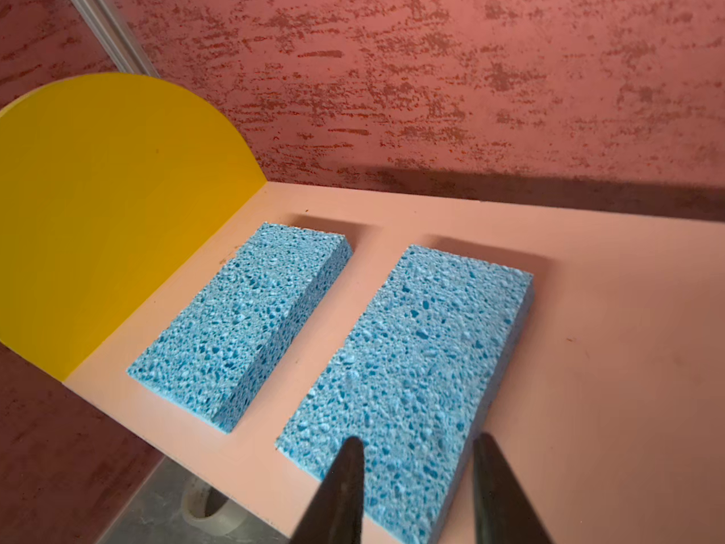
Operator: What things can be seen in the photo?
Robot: Two blue sponges on a pale pink board, a yellow panel with a curved edge, a reddish textured surface behind, and a pale ring-shaped item near the bottom.
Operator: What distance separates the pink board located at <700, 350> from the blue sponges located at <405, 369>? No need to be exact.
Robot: 0.13 m
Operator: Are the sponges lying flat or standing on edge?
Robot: Lying flat
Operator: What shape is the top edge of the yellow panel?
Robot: Curved, like an arch
